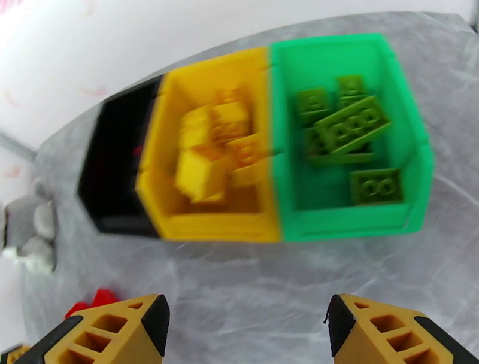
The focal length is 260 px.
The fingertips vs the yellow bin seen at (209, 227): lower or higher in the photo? Lower.
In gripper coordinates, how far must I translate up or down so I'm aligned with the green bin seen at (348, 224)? Down 2.7 cm.
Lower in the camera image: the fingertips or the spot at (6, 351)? The spot at (6, 351).
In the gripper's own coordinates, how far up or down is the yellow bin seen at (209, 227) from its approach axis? Down 5.0 cm.
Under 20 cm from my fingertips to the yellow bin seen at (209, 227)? Yes.
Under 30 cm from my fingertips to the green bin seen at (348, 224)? Yes.
